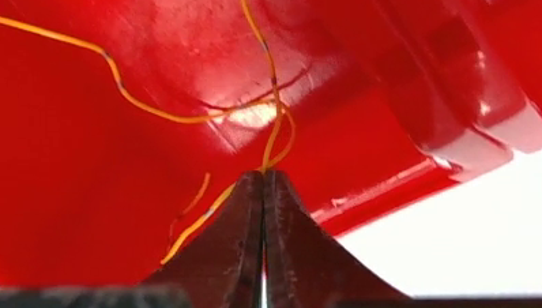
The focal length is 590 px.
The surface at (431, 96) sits 10 cm from the camera.
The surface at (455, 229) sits 21 cm from the camera.
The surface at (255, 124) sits 20 cm from the camera.
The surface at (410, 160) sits 15 cm from the camera.
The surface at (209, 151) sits 21 cm from the camera.
